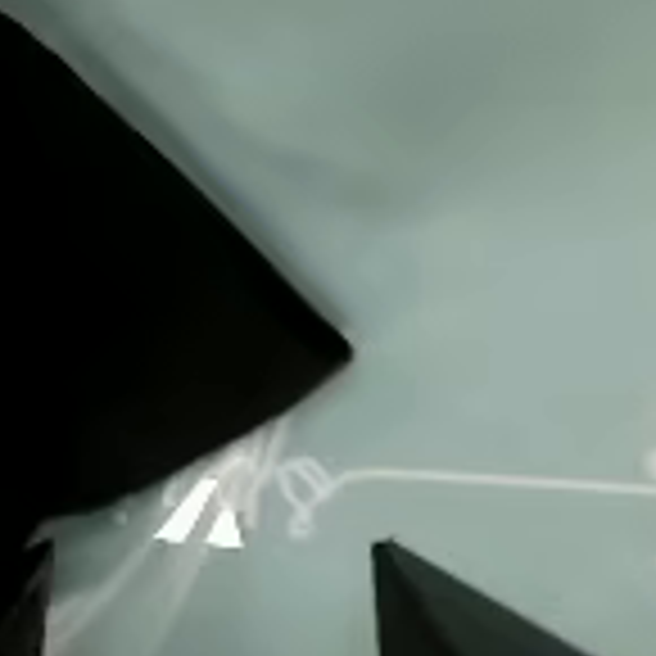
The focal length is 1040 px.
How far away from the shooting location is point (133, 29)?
214 millimetres

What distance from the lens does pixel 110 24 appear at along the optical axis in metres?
0.215

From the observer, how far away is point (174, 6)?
0.209 metres

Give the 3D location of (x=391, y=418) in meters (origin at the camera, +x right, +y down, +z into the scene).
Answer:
(0.014, 0.020, 0.233)

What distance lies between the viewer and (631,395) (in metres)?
0.213

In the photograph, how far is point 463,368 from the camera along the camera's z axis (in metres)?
0.222

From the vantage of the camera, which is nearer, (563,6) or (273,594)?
(563,6)

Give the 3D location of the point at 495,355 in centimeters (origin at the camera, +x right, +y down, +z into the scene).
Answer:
(3.4, 0.6, 21.8)

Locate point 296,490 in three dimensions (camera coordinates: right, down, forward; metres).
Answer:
(-0.008, 0.039, 0.251)

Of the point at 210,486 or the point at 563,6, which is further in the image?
the point at 210,486

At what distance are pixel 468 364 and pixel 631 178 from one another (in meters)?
0.049

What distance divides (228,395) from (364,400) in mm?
32

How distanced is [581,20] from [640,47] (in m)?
0.011

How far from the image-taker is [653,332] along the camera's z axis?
20.6cm

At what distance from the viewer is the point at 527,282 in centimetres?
21.0

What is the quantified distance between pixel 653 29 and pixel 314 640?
16.6 centimetres

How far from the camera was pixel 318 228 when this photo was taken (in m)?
0.219

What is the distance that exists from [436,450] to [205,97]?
91mm

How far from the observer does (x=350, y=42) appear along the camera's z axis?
0.202 metres

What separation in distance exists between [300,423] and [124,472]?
0.170ft

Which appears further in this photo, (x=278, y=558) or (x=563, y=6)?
(x=278, y=558)
